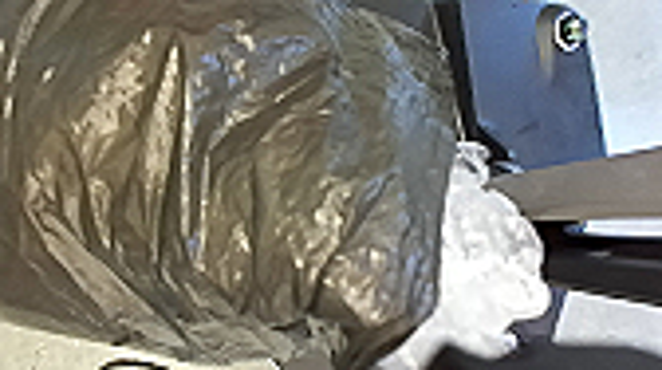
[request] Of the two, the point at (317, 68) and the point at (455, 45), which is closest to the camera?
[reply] Looking at the point at (317, 68) and the point at (455, 45), what sits nearer the lens is the point at (317, 68).
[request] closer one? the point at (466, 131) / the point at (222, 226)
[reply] Of the two, the point at (466, 131) and the point at (222, 226), the one nearest the camera is the point at (222, 226).
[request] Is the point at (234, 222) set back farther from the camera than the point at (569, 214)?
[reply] Nope.
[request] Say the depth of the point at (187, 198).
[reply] The depth of the point at (187, 198) is 13.3 cm.
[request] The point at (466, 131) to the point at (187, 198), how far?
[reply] The point at (187, 198) lies at a distance from the point at (466, 131) of about 39.3 cm.
